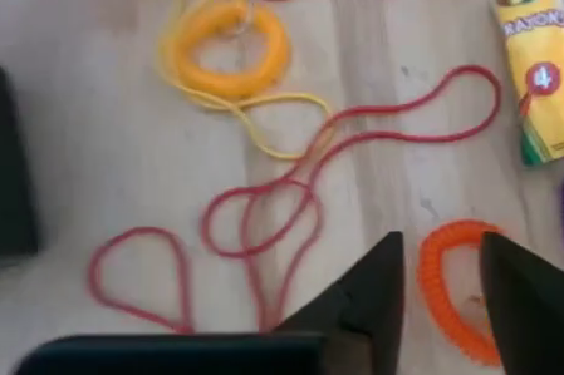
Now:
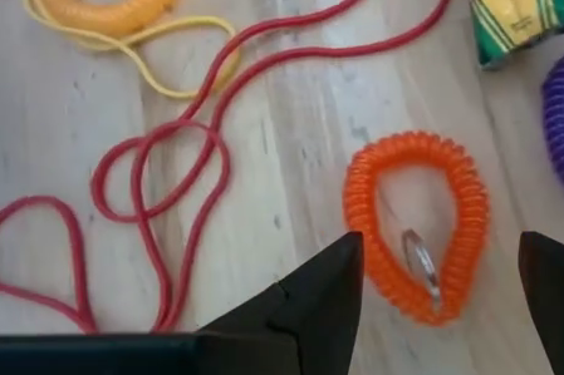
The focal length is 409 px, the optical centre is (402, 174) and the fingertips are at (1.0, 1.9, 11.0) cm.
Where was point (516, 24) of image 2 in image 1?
[556, 145]
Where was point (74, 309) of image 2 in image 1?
[178, 323]
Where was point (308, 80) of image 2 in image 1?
[387, 157]
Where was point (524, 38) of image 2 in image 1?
[560, 155]
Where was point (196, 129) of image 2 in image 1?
[294, 186]
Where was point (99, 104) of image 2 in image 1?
[208, 154]
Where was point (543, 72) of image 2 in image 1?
[563, 175]
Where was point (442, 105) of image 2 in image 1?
[489, 190]
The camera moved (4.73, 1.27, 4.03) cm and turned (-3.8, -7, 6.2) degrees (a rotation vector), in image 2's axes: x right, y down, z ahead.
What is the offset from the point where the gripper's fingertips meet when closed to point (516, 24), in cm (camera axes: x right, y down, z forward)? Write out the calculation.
Same point in image 1: (556, 145)
Lens distortion: small
With the camera's turn undone = (556, 145) rotated by (3.8, 7, -6.2) degrees = (612, 95)
Parallax in x = 612 - 516 = 96 px
Pixels from centre = 612 - 402 = 210 px
Depth = (focal length * move right - pixels from centre * move ahead) / parallax = (409 * 4.73 - 210 * 4.03) / 96 = (1934.57 - 846.3) / 96 = 1088.27 / 96 = 11.3 cm
Right of the camera = (x - centre x) * depth / focal length = (516 - 402) * 11.3 / 409 = 3.1 cm
Down from the camera = (y - centre y) * depth / focal length = (24 - 174) * 11.3 / 409 = -4.1 cm
Offset = (right, down, depth) - fingertips = (3.1, -4.1, 11.3) - (1.0, 1.9, 11.0) = (2.1, -6.0, 0.3) cm
Would closing now pinch that exact spot? no
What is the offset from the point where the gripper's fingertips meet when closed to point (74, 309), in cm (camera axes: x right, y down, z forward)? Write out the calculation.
Same point in image 1: (178, 323)
Lens distortion: small
With the camera's turn undone = (178, 323) rotated by (3.8, 7, -6.2) degrees = (258, 305)
Parallax in x = 258 - 74 = 184 px
Pixels from centre = 258 - 402 = -144 px
Depth = (focal length * move right - pixels from centre * move ahead) / parallax = (409 * 4.73 - (-144) * 4.03) / 184 = (1934.57 - (-580.32)) / 184 = 2514.89 / 184 = 13.7 cm
Right of the camera ≈ -11.2 cm
Down from the camera ≈ 4.5 cm
Offset = (right, down, depth) - fingertips = (-11.2, 4.5, 13.7) - (1.0, 1.9, 11.0) = (-12.2, 2.6, 2.7) cm
Would closing now pinch that exact spot? no
